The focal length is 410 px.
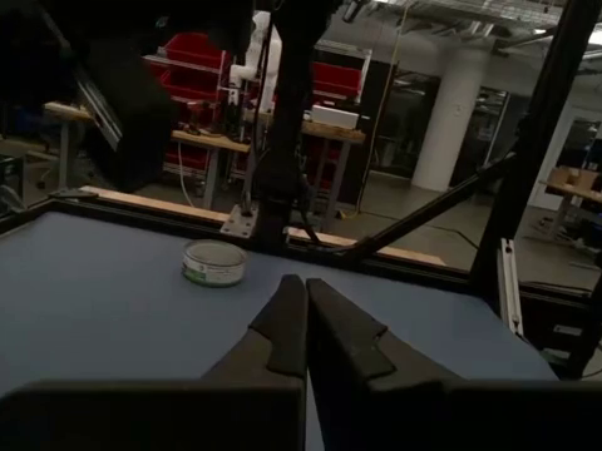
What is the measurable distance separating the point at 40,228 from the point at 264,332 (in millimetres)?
618

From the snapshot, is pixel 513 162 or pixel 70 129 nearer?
pixel 513 162

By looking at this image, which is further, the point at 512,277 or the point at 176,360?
the point at 512,277

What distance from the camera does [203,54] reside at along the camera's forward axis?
3.424 metres

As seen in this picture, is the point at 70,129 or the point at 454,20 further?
the point at 454,20

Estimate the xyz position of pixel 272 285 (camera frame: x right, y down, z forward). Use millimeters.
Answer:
(-40, 83, 565)

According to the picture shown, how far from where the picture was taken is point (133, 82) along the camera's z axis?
0.157 metres

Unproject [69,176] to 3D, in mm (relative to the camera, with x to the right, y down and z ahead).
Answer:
(-1950, -417, 3282)

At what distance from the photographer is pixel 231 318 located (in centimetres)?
45.7

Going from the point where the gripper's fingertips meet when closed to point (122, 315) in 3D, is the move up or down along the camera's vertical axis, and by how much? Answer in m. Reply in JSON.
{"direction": "down", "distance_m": 0.074}

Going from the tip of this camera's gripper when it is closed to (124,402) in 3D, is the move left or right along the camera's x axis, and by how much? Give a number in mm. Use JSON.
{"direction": "left", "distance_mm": 18}

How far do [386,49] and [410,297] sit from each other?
15.171 ft

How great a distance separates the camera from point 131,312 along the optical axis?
0.420 metres

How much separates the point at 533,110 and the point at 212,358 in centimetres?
57.7

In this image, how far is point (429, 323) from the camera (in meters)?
0.557

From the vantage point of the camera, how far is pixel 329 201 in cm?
304.7

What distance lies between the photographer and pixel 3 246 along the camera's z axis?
490mm

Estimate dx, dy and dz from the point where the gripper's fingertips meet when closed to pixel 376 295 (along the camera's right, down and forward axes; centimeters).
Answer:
(10.8, 8.3, 49.8)

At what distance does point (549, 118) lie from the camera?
24.49 inches

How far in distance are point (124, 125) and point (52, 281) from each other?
1.231ft

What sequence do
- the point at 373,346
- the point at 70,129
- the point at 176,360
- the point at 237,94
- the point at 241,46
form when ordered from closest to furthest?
the point at 373,346 < the point at 241,46 < the point at 176,360 < the point at 237,94 < the point at 70,129

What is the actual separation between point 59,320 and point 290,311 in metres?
0.385

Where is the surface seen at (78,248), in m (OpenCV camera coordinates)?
(-0.304, 0.032, 0.532)

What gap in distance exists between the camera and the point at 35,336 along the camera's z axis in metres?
0.347

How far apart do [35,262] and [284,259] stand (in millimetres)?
352

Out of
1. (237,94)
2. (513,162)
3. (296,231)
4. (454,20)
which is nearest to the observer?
(513,162)

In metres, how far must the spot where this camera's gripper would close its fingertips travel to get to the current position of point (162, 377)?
0.286
